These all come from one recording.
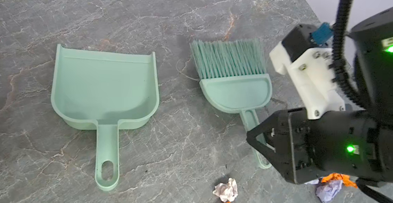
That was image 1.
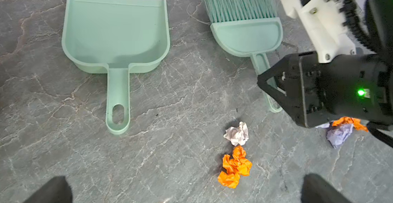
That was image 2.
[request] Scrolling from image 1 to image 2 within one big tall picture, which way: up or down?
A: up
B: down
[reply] B
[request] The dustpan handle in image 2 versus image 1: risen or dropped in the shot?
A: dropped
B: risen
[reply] B
